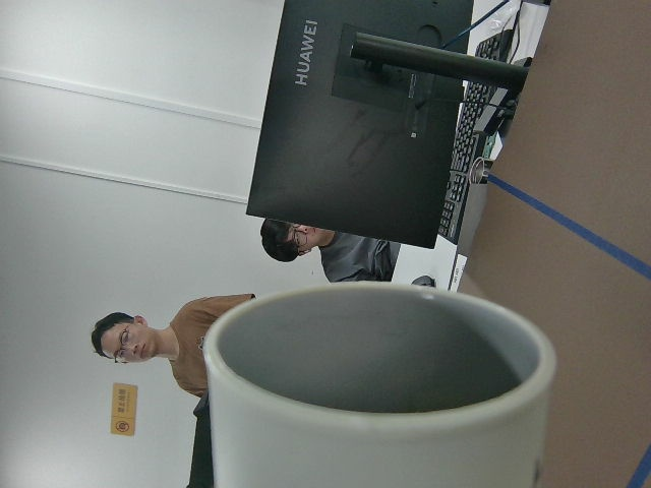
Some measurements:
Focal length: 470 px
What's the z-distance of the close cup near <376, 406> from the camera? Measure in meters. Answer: approx. 0.157 m
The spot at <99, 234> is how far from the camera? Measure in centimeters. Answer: approx. 264.2 cm
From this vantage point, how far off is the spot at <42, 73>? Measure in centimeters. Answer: approx. 235.4 cm
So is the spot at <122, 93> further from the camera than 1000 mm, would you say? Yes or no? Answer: yes
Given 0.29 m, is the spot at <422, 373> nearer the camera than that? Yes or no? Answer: yes
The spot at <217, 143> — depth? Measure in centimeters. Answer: approx. 252.5 cm
